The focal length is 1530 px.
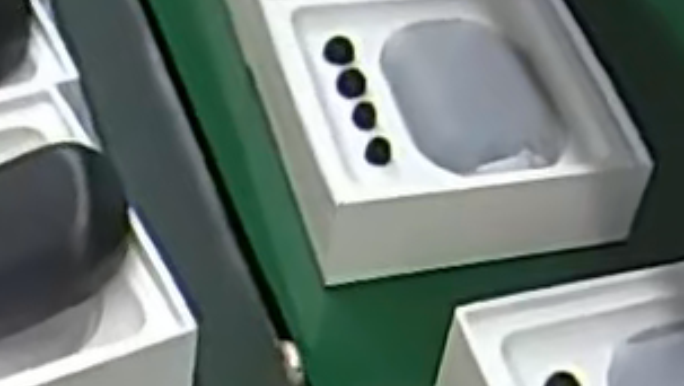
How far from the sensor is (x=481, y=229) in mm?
611

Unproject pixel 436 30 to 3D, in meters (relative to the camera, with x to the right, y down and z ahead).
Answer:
(0.043, -0.073, 0.686)

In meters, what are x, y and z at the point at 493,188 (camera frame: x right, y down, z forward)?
(0.059, -0.002, 0.599)

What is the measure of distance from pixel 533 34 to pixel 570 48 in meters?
0.018

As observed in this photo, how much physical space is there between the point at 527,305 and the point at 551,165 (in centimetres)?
8.2

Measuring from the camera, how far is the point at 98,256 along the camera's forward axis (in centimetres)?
53.5

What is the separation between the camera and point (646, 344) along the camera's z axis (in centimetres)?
56.6

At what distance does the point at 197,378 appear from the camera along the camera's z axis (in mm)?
552

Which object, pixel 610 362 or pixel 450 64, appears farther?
pixel 450 64

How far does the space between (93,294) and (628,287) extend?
0.195 meters

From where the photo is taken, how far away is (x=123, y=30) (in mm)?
721

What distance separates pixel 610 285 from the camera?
1.875 ft

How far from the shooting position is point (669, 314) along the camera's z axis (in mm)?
569

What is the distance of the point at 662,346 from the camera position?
1.854 ft

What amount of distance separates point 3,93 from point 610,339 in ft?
0.830

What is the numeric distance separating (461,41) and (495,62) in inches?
0.76

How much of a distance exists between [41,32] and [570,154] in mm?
220

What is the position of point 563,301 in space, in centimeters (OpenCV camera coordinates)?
(8.2, 4.0, 56.6)

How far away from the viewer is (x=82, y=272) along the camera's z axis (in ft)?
1.743
